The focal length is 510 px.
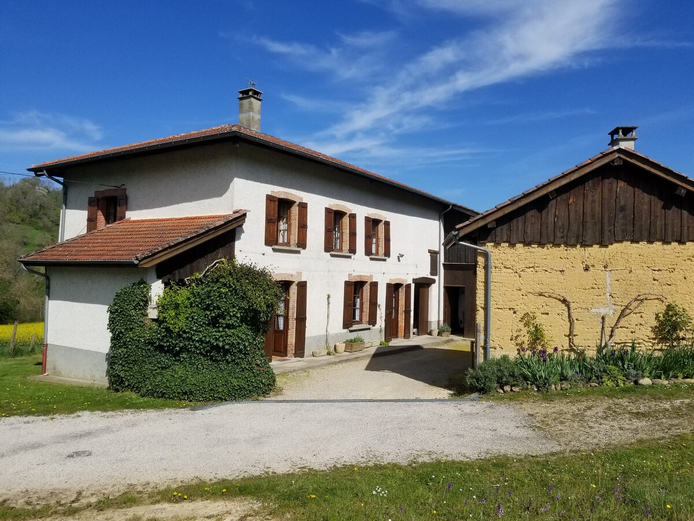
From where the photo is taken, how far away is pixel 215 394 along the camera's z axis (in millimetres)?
10219

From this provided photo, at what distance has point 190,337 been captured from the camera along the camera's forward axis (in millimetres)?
10555

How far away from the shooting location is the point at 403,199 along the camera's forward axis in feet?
68.0

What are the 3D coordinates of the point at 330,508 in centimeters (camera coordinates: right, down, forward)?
(-16, 246, 506)

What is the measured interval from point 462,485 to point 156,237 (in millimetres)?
9107

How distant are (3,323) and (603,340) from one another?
96.3 ft

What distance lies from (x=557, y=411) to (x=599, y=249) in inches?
152

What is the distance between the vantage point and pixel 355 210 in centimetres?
1778

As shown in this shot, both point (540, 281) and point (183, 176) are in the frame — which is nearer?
point (540, 281)

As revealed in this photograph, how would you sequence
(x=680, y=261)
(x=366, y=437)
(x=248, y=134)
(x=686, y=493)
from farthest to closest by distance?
(x=248, y=134)
(x=680, y=261)
(x=366, y=437)
(x=686, y=493)

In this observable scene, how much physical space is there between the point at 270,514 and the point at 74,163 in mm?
13795

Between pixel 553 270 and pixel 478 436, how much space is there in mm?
4687

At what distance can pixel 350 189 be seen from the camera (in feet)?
57.4

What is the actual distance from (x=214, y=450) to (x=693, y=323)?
9557 mm

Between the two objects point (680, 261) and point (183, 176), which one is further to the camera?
point (183, 176)

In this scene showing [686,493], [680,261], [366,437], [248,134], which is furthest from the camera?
[248,134]

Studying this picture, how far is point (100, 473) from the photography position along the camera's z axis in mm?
6348

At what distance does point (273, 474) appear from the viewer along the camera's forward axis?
619 cm

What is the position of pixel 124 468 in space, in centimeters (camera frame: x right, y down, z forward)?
(-285, 265, 651)

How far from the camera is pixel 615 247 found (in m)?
10.6

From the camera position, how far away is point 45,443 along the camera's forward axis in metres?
7.63

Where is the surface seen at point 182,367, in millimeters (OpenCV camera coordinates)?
(-3410, 2211, 10562)

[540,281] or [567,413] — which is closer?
[567,413]
